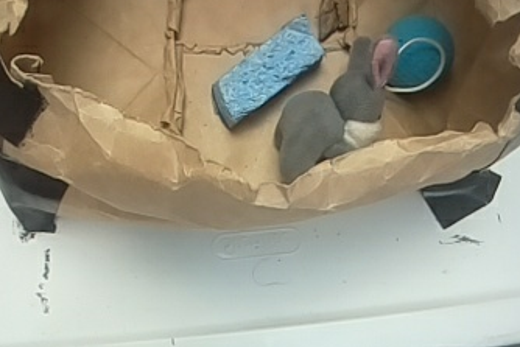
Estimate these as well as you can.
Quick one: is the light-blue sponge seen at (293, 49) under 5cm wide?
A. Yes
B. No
A
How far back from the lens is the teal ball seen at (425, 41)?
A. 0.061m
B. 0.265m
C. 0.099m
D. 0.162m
B
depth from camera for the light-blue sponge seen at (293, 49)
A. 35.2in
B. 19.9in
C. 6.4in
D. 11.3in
D
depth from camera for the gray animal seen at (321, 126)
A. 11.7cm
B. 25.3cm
B
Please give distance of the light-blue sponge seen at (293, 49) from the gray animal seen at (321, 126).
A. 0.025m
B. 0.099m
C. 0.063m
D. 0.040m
C
